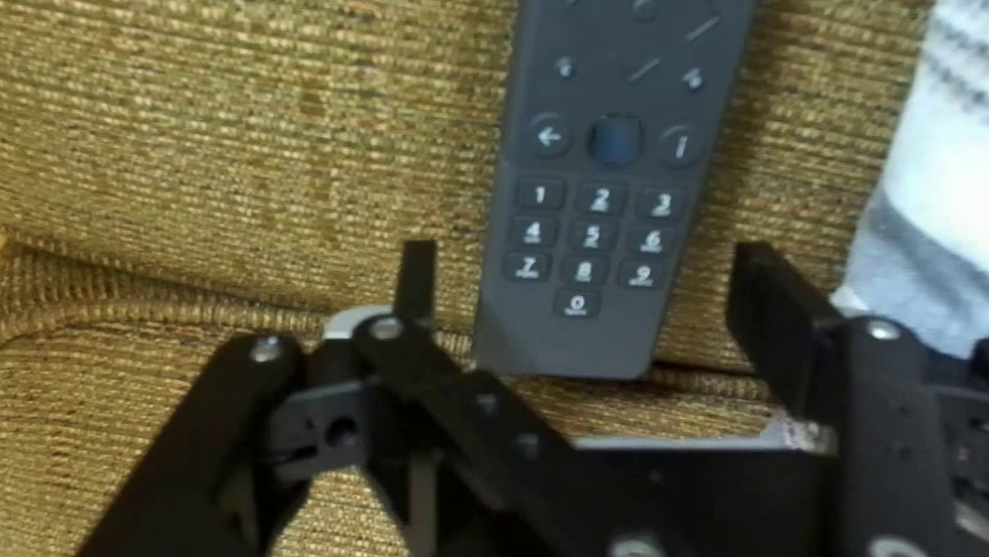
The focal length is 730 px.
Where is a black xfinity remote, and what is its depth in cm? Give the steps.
Position in the image: (615, 105)
Endpoints: (508, 88), (721, 118)
Span in the image = sqrt((721 - 508)**2 + (118 - 88)**2) = 215 px
Actual span ~ 4.3 cm
Distance = focal length * actual span / span in the image = 730 * 4.3 / 215 = 14.6 cm
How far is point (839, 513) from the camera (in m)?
0.07
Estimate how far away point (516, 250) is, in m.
0.16
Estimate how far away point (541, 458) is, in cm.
8.4
